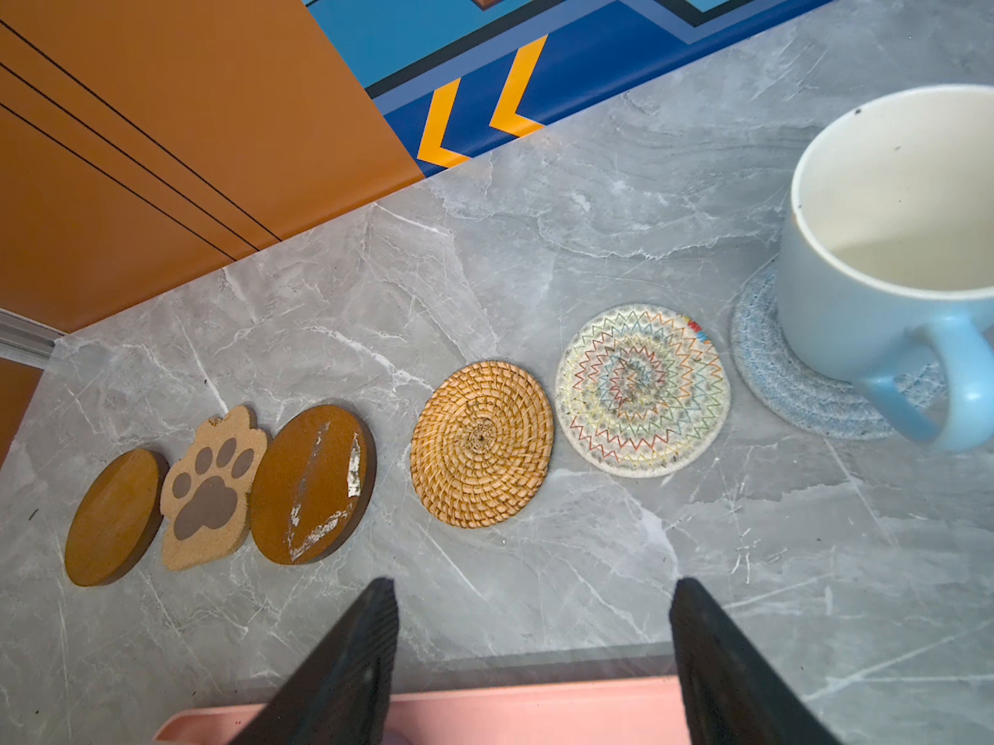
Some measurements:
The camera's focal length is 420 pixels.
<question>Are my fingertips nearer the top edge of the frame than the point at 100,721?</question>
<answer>yes</answer>
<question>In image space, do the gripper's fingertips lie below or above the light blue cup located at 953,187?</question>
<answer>below</answer>
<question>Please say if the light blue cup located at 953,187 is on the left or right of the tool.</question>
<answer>right</answer>
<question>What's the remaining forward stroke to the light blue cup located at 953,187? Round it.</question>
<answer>12 centimetres</answer>
